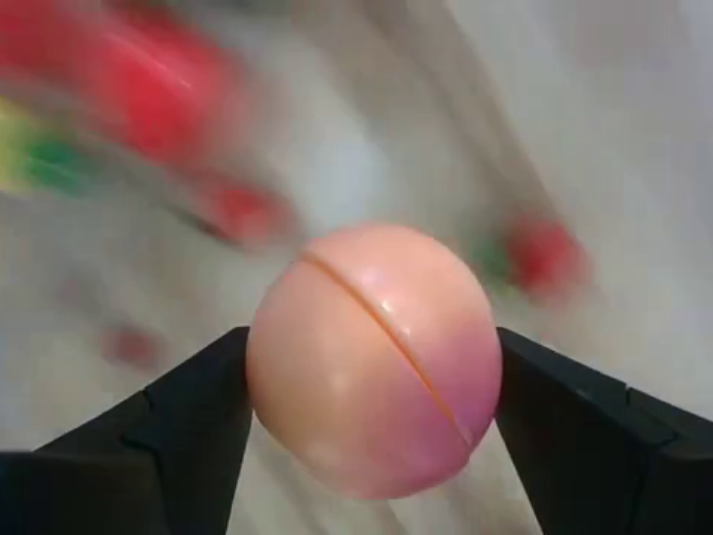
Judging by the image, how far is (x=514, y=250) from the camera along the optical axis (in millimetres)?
210

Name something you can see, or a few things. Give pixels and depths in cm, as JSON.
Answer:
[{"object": "pink peach", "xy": [375, 361], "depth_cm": 7.5}]

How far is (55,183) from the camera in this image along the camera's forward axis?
25.7 cm

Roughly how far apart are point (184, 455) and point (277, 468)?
231 millimetres

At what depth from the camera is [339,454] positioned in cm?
7.8

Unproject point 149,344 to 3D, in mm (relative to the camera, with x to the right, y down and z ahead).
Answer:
(-118, 44, 271)

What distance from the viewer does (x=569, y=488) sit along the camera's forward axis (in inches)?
3.09

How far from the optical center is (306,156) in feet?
0.761

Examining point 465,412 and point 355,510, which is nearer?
point 465,412

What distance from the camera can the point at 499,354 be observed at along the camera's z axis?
89 millimetres

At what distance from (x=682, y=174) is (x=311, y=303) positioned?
19.3cm

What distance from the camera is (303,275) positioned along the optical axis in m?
0.083

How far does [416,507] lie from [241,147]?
0.691ft

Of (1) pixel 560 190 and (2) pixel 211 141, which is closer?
(1) pixel 560 190

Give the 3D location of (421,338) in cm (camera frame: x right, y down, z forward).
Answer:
(1.0, 1.1, 7.6)

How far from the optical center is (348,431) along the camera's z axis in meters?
0.076

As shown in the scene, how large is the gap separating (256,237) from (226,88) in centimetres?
7.4

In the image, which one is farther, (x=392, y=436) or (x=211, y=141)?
(x=211, y=141)
